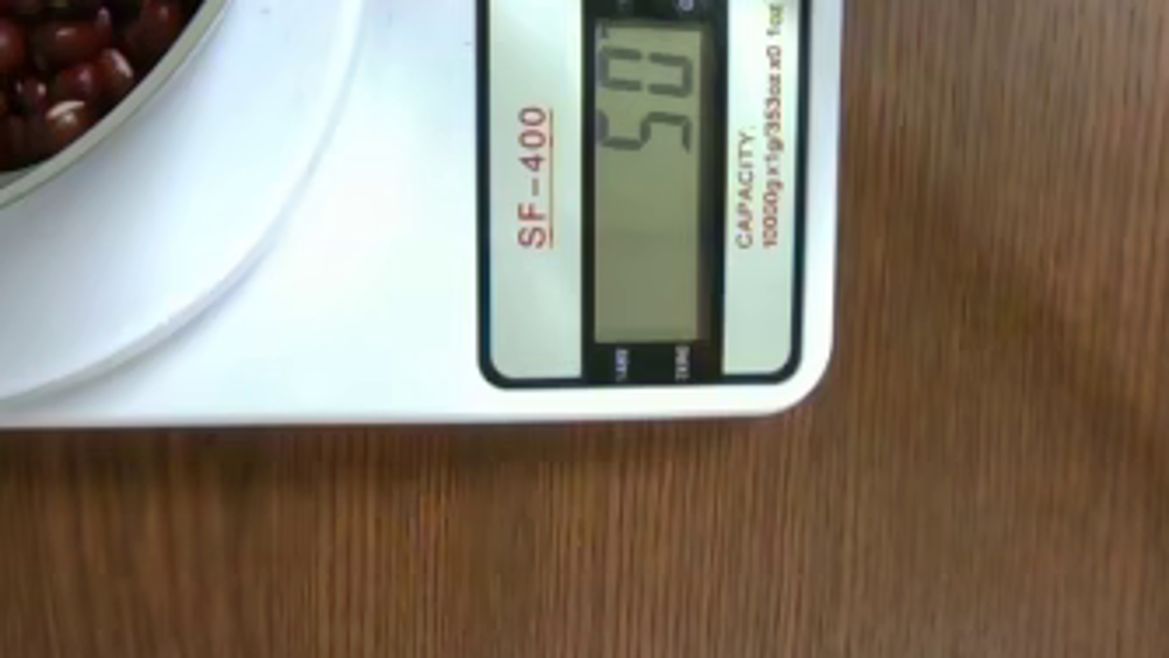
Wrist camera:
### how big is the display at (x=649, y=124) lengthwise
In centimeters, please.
Approximately 5.2 centimeters.

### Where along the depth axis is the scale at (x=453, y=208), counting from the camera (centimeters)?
Approximately 18.3 centimeters.

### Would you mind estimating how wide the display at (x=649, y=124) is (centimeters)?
Approximately 1.8 centimeters.

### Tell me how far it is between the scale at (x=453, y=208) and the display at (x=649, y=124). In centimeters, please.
Approximately 3.6 centimeters.

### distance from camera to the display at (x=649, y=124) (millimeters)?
Approximately 188 millimeters.

